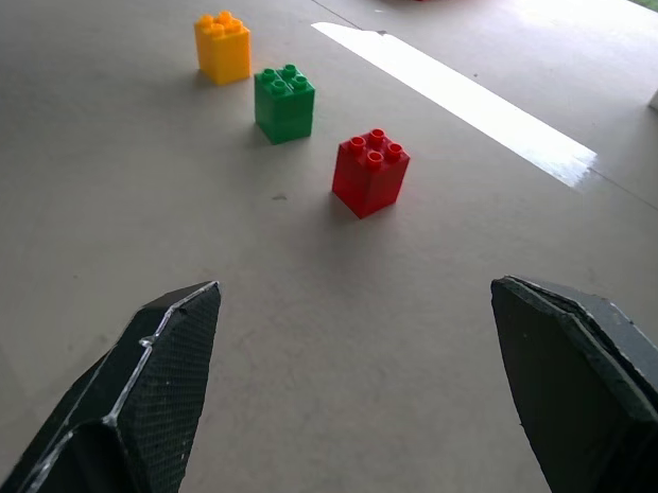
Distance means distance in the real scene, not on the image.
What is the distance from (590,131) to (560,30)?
8.20 inches

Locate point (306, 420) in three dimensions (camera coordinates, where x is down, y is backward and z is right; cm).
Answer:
(7.4, -17.7, -1.0)

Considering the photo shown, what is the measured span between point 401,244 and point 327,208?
0.05m

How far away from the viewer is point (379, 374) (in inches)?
7.60

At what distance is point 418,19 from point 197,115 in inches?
11.27

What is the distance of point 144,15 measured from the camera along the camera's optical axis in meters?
0.37

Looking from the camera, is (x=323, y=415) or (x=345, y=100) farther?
(x=345, y=100)

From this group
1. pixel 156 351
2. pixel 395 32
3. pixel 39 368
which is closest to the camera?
pixel 156 351

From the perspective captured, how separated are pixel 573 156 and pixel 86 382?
1.159 ft

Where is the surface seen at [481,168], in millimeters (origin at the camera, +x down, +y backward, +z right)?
(-56, -299, 108)

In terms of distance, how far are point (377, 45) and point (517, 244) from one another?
0.829ft

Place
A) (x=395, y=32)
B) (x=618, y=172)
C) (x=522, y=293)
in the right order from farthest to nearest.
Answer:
(x=395, y=32) > (x=618, y=172) > (x=522, y=293)

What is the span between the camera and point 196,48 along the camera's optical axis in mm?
322

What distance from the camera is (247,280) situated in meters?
0.22

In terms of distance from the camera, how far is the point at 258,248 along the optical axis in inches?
9.06

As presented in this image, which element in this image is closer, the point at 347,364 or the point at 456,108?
the point at 347,364

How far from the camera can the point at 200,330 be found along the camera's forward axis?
3.44 inches

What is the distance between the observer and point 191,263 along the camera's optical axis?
218 mm

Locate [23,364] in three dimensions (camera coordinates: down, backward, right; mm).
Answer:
(51, -176, -131)

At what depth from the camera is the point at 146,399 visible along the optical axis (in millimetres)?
63

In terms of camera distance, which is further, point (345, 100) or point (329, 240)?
point (345, 100)

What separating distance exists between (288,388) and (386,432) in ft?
0.15

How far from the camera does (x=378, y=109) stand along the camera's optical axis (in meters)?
0.33
